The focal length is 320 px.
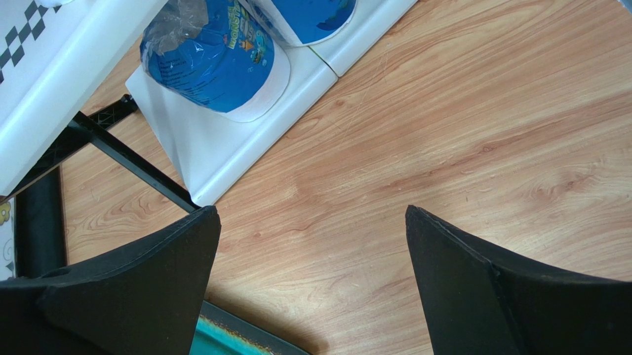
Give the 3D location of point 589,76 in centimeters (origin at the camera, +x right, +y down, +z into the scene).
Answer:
(24.5, -8.8, 27.8)

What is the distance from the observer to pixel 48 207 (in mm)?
531

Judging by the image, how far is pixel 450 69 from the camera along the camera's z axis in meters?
0.325

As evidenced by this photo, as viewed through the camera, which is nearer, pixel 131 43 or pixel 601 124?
pixel 131 43

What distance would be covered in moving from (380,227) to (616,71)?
0.244m

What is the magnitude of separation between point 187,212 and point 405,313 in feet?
0.910

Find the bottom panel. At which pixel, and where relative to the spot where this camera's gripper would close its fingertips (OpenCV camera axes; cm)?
(222,148), offset (-10.7, -5.1, 23.6)

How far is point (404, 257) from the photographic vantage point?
1.027 feet

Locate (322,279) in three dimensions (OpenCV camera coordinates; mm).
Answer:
(11, 111, 341)

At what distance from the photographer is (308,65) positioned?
1.176 ft

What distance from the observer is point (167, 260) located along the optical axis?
0.098 m

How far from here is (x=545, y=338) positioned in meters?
0.061

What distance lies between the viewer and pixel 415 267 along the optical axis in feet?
0.437

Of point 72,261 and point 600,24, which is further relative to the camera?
point 72,261

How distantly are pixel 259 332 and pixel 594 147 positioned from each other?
1.176ft

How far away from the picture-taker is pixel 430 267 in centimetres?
11.5

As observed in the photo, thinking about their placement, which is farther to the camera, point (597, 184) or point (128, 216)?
point (128, 216)

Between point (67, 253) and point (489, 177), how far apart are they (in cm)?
61.3
